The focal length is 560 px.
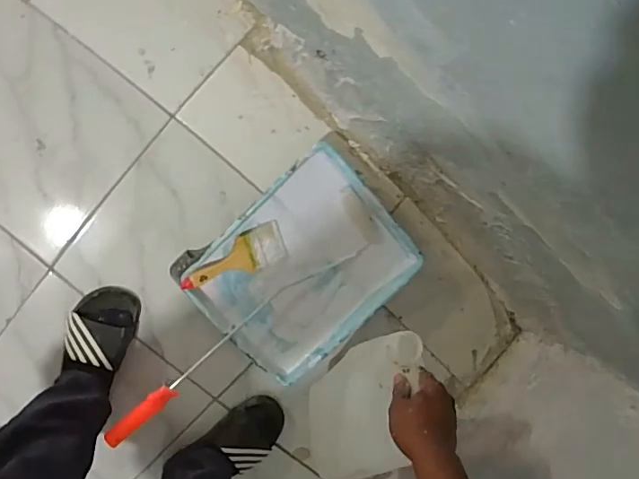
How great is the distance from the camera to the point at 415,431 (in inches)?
23.46

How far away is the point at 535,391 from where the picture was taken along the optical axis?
102.0 cm

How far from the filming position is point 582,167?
0.487 meters

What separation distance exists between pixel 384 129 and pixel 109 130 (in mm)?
470

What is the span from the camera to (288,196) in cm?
93.2

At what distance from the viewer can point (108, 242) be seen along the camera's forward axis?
0.916 m

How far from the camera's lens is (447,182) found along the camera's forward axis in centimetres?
94.0

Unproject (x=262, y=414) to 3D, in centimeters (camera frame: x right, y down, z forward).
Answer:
(-10.4, 33.7, 103.4)

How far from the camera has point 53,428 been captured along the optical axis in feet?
2.412

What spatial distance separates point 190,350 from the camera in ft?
3.194

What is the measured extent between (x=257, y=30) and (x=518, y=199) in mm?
505

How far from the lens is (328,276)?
97.1 centimetres

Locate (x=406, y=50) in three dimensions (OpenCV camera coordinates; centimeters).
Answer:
(10.7, -21.5, 61.0)

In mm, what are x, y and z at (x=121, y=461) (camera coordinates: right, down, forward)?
(-386, 451, 1002)
